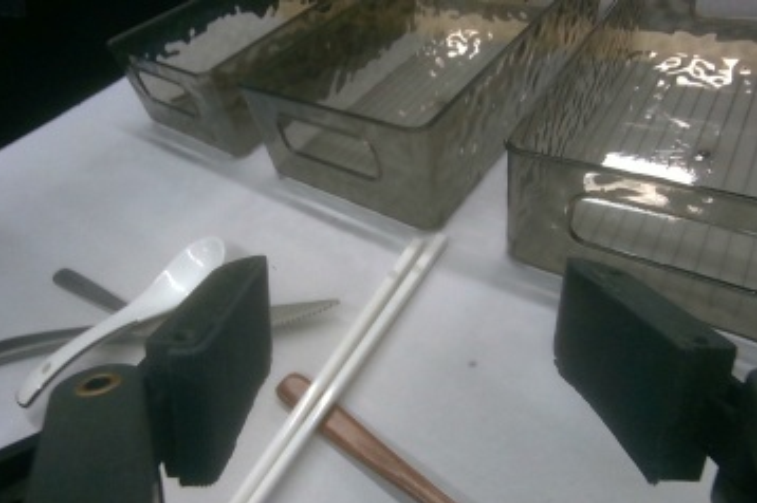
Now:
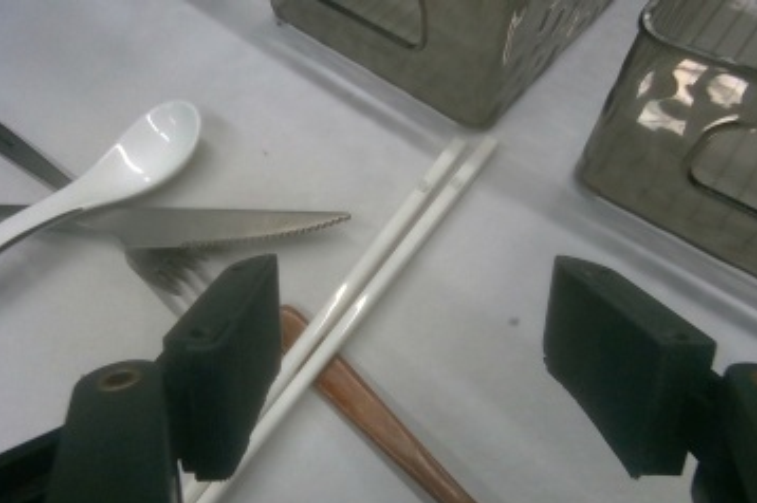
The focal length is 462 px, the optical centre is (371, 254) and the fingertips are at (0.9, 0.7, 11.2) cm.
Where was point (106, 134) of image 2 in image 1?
[155, 268]
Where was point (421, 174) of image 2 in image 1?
[391, 266]
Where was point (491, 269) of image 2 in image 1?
[451, 327]
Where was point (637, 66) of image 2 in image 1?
[515, 169]
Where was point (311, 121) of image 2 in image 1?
[307, 240]
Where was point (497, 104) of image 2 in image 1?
[441, 211]
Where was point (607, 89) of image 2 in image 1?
[506, 187]
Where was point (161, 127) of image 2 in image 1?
[197, 256]
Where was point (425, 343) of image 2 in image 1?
[405, 388]
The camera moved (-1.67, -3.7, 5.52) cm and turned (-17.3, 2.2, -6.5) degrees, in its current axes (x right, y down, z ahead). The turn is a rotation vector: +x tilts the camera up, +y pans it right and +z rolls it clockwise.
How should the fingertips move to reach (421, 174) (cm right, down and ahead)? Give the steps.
Same point in image 1: (391, 266)
Lens distortion: small
With the camera's turn undone = (391, 266) rotated by (17.3, -2.2, 6.5) degrees = (380, 125)
Disparity in y = 125 - 174 = -49 px
Pixels from centre = 125 - 254 = -129 px
Depth = (focal length * move down - pixels from centre * move ahead) / disparity = (462 * (-3.7) - (-129) * 5.52) / (-49) = (-1709.4 - (-712.08)) / (-49) = -997.32 / (-49) = 20.4 cm
Right of the camera = (x - centre x) * depth / focal length = (421 - 371) * 20.4 / 462 = 2.2 cm
Down from the camera = (y - centre y) * depth / focal length = (174 - 254) * 20.4 / 462 = -3.5 cm
From the fingertips = (right, down, depth) - fingertips = (2.2, -3.5, 20.4) - (0.9, 0.7, 11.2) = (1.3, -4.2, 9.2) cm
Between the fingers? no
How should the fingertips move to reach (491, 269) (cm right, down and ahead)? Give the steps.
Same point in image 1: (451, 327)
Lens distortion: small
With the camera's turn undone = (451, 327) rotated by (17.3, -2.2, 6.5) degrees = (432, 194)
Disparity in y = 194 - 269 = -75 px
Pixels from centre = 194 - 254 = -60 px
Depth = (focal length * move down - pixels from centre * move ahead) / disparity = (462 * (-3.7) - (-60) * 5.52) / (-75) = (-1709.4 - (-331.2)) / (-75) = -1378.2 / (-75) = 18.4 cm
Right of the camera = (x - centre x) * depth / focal length = (491 - 371) * 18.4 / 462 = 4.8 cm
Down from the camera = (y - centre y) * depth / focal length = (269 - 254) * 18.4 / 462 = 0.6 cm
From the fingertips = (right, down, depth) - fingertips = (4.8, 0.6, 18.4) - (0.9, 0.7, 11.2) = (3.9, -0.1, 7.2) cm
Between the fingers? no
